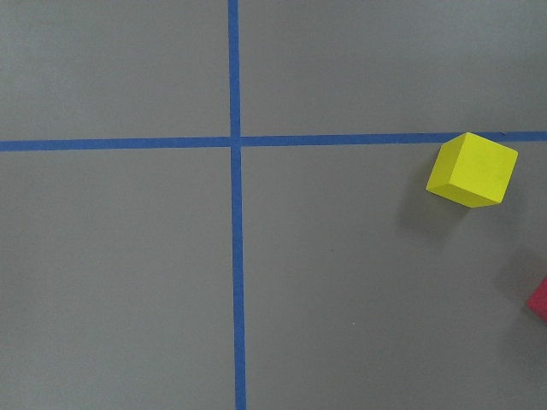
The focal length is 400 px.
How far into the scene is the surface at (x=274, y=152), counting from the camera? (Unit: cm) 38.8
Find the distance between the surface at (x=194, y=66) and the surface at (x=342, y=189). (Unit: cm) 18.9
Tell me how far into the scene the surface at (x=342, y=189) sits, measured from the camera. (Unit: cm) 38.8
Say the depth of the surface at (x=351, y=177). (Unit: cm) 38.9
how far between the surface at (x=331, y=91) and the surface at (x=274, y=152)
(Unit: cm) 8.3
